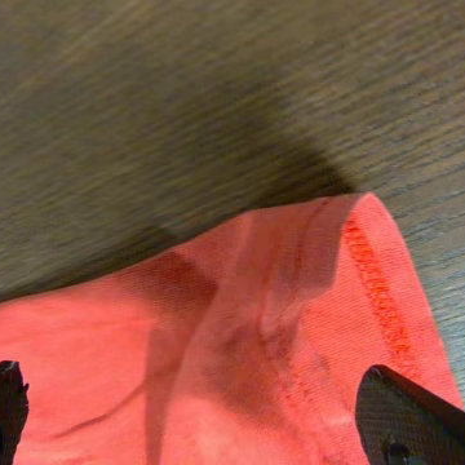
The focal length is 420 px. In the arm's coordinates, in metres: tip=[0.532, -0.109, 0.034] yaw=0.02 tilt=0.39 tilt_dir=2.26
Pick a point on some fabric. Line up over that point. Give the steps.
Fabric: pixel (239, 359)
Where the gripper would land: (207, 353)
Offset right in the image ≈ 0.008 m
Offset up in the image ≈ -0.002 m
Image right, in the arm's axes = (cos(yaw), sin(yaw)) = (cos(0.02), sin(0.02)) = (1.000, 0.020)
Image up, in the arm's axes = (-sin(yaw), cos(yaw)) = (-0.020, 1.000)
Move = offset right * image right + offset up * image up = 0.008 * (1.000, 0.020) + (-0.002) * (-0.020, 1.000) = (0.008, -0.002) m
New position = tip + move = (0.532, -0.109) + (0.008, -0.002) = (0.540, -0.111) m
Distance to move = sqrt(0.008^2 + (-0.002)^2) = 0.008 m
Already lined up (within 0.02 m)? 0.008 < 0.02, so yes
